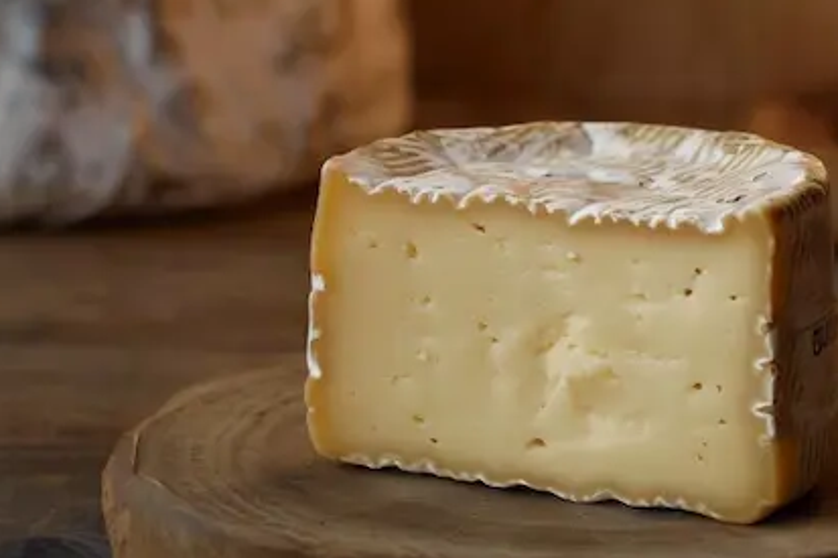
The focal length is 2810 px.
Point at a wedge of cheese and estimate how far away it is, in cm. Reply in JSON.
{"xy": [579, 313], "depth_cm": 66.2}
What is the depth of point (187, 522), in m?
0.641
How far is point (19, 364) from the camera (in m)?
0.857
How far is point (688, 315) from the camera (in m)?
0.649
